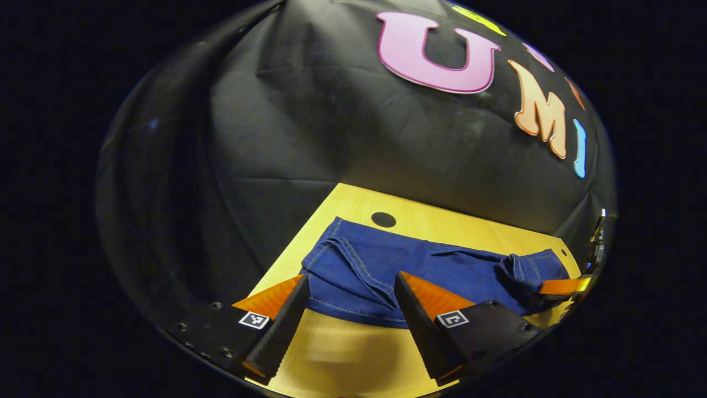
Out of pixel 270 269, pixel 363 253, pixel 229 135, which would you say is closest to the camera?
pixel 270 269

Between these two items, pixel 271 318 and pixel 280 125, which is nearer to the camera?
pixel 271 318

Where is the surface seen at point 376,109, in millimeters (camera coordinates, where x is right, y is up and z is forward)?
(53, 242, 349)

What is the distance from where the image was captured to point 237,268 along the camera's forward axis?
51.2cm

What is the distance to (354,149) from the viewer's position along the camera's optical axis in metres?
0.42

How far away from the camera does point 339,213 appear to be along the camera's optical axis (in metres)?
0.38

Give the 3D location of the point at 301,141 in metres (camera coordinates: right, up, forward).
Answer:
(-0.130, 0.178, 0.408)

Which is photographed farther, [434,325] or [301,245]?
[301,245]

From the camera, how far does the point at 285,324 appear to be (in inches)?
3.02

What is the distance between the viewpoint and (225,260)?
1.576 ft

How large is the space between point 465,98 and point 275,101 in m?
0.46

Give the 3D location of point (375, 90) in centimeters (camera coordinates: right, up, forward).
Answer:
(5.0, 28.9, 32.1)

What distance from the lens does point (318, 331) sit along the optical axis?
143 millimetres

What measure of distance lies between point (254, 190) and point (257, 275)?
0.40 meters

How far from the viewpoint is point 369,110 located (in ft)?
1.16

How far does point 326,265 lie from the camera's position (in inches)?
8.88

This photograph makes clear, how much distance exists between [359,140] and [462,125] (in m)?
0.26

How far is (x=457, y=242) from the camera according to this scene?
1.115 ft

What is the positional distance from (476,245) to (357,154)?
0.39 meters

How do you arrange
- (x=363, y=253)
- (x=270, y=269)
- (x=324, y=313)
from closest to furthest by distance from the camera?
(x=324, y=313), (x=270, y=269), (x=363, y=253)

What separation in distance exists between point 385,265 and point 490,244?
31.7 cm

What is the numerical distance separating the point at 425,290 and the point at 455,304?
30 mm

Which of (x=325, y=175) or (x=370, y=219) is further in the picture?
(x=325, y=175)
